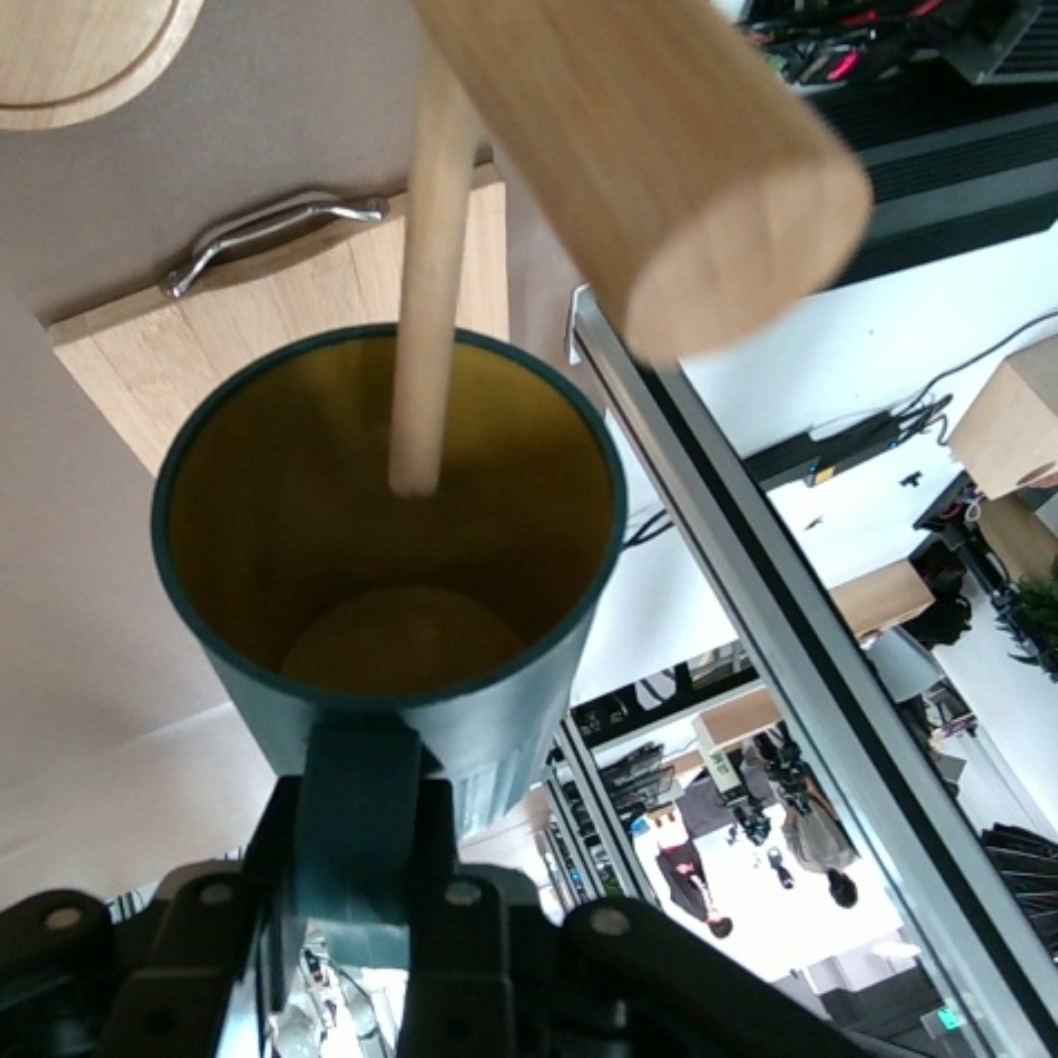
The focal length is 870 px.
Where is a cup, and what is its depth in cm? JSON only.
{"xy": [388, 549], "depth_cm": 21.2}
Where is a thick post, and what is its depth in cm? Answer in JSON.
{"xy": [644, 159], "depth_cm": 7.3}
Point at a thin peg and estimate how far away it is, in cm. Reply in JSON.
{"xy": [435, 279], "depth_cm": 13.2}
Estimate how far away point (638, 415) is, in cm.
52.7
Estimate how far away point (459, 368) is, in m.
0.172
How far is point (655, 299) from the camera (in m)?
0.077
